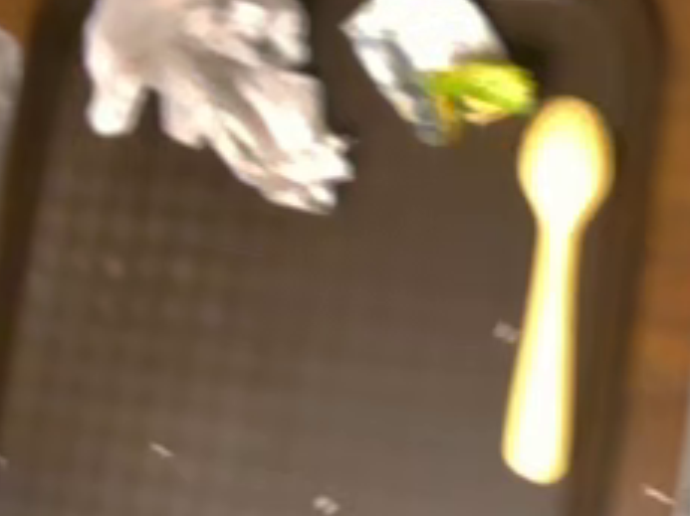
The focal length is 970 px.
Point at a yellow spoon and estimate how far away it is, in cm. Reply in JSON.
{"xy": [563, 144], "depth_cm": 40.6}
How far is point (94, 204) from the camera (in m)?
0.46
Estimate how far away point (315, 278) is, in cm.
43.3
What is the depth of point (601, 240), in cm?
40.3
